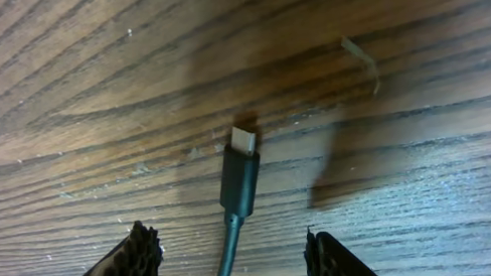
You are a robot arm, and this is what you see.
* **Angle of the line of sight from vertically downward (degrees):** 31 deg
